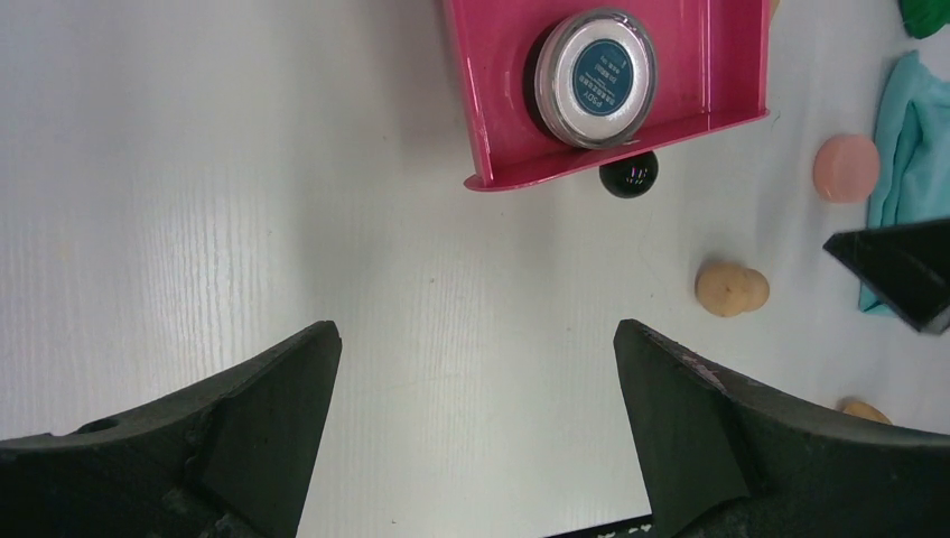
The remaining forward travel before the fingers are even with the black knob is 113 mm.
The gap from the gripper tips to the compact is around 145 mm.
In this image, the black knob sits on the gripper's right.
